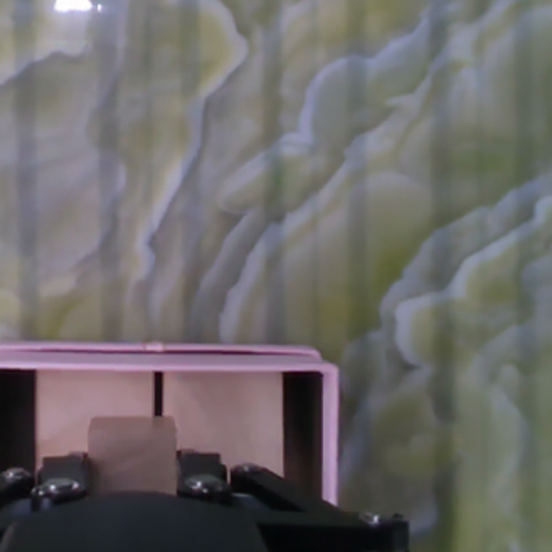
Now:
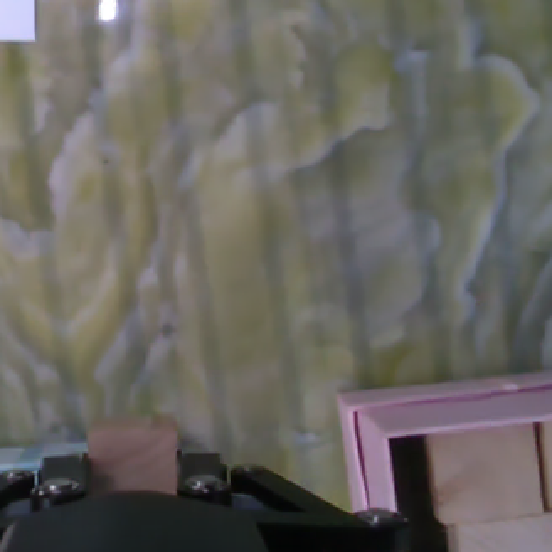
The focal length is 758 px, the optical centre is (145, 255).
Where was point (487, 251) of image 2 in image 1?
[175, 205]
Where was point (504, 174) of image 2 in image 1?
[201, 123]
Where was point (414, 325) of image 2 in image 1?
[89, 276]
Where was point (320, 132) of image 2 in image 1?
[11, 49]
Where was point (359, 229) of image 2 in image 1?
[41, 163]
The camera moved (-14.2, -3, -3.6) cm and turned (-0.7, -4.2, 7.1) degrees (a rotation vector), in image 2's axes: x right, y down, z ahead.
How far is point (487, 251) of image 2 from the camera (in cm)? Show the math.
In image 1: (175, 205)
Lens distortion: small
Without the rotation = (175, 205) rotated by (0.7, 4.2, -7.1) degrees = (224, 189)
Shift in x = 224 - 487 = -263 px
Pixels from centre = 224 - 145 = 79 px
Depth = (focal length * move right - pixels from centre * move ahead) / shift = (758 * (-14.2) - 79 * (-3.6)) / (-263) = (-10763.6 - (-284.4)) / (-263) = -10479.2 / (-263) = 39.8 cm
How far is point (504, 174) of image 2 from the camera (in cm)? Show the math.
In image 1: (201, 123)
Lens distortion: small
Without the rotation = (201, 123) rotated by (0.7, 4.2, -7.1) degrees = (240, 103)
Shift in x = 240 - 504 = -264 px
Pixels from centre = 240 - 145 = 95 px
Depth = (focal length * move right - pixels from centre * move ahead) / shift = (758 * (-14.2) - 95 * (-3.6)) / (-264) = (-10763.6 - (-342)) / (-264) = -10421.6 / (-264) = 39.5 cm
